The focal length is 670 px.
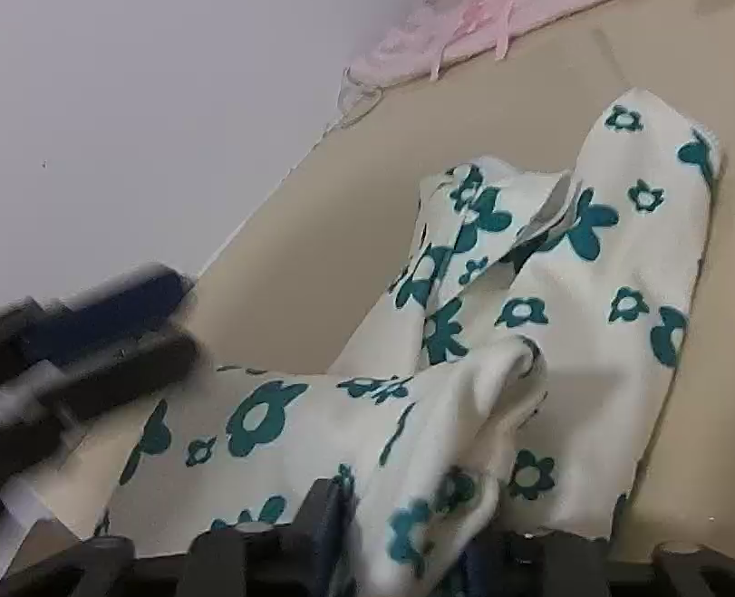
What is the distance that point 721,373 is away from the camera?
171 millimetres

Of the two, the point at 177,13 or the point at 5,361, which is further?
the point at 177,13

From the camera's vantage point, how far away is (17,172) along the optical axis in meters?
0.49

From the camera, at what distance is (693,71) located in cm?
30.3

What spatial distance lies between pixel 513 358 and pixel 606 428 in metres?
0.04

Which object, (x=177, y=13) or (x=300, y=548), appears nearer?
(x=300, y=548)

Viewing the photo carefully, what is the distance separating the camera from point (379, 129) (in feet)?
1.86

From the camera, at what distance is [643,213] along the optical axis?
206 mm

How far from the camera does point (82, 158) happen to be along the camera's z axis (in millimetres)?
525

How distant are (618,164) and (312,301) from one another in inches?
8.44

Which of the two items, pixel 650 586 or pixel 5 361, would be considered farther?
pixel 5 361

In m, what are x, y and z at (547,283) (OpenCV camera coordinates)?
(0.050, -0.005, 0.183)

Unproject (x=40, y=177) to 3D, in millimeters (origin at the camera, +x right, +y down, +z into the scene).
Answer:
(-266, -101, 501)

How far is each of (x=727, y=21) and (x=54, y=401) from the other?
0.37 meters

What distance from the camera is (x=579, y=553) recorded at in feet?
0.28

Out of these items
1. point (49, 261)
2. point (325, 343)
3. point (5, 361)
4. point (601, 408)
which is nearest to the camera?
point (601, 408)

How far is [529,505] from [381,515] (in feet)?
0.13

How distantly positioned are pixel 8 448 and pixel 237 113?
526 millimetres

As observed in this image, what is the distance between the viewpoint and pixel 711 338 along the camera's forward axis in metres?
0.18

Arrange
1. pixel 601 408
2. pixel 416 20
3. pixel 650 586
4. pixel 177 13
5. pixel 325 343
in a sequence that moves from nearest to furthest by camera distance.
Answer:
pixel 650 586 < pixel 601 408 < pixel 325 343 < pixel 177 13 < pixel 416 20

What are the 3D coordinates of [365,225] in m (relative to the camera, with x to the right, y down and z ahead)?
(-0.001, -0.046, 0.425)

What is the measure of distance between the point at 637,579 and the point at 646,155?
0.17 m

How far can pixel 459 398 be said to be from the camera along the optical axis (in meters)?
0.13
